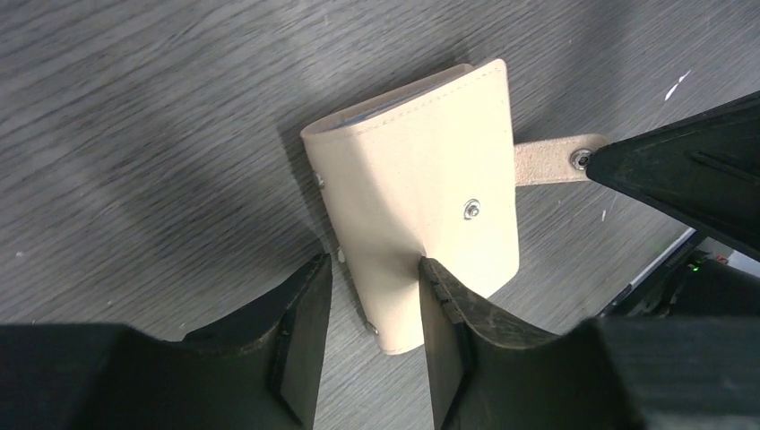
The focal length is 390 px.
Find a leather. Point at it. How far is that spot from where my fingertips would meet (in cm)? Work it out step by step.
Where the fingertips would meet: at (371, 263), depth ≈ 14.9 cm
Leather: at (410, 152), depth ≈ 12.6 cm
Ahead = object depth - fingertip depth = 12.6 - 14.9 = -2.3 cm
Right of the fingertips ≈ 1.3 cm
Down from the fingertips ≈ -3.9 cm
Distance = √(ahead² + right² + down²) = √((-2.3)² + 1.3² + (-3.9)²) = 4.7 cm
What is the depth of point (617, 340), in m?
0.033
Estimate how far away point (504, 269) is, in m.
0.178
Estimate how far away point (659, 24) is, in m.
0.206
